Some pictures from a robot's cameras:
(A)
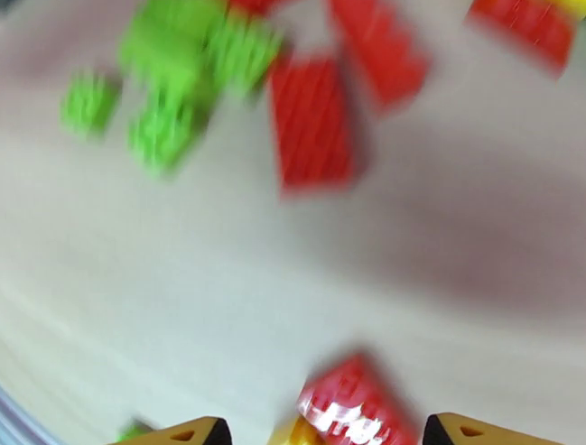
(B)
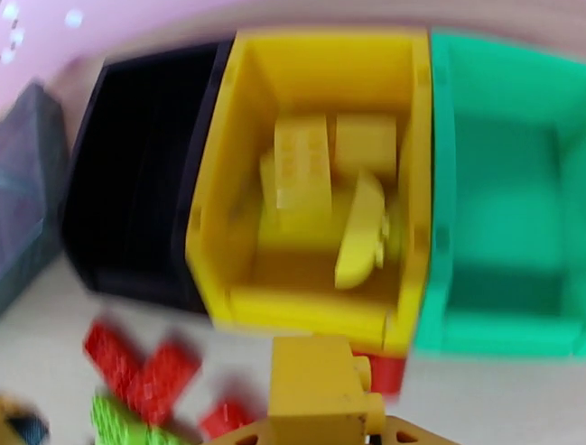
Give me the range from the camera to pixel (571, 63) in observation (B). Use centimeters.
16.5 centimeters
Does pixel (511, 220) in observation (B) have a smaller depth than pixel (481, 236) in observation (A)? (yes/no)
no
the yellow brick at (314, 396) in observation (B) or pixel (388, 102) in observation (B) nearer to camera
the yellow brick at (314, 396) in observation (B)
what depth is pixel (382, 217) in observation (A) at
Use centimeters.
17.7 centimeters
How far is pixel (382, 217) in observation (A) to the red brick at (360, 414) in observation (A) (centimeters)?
9.4 centimeters
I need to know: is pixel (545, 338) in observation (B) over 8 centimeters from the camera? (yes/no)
yes
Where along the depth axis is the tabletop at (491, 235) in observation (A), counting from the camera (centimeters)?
16.6 centimeters
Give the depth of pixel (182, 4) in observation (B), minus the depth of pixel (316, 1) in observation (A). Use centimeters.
14.1 centimeters
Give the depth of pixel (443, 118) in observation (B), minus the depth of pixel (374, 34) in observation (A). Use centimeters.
2.6 centimeters
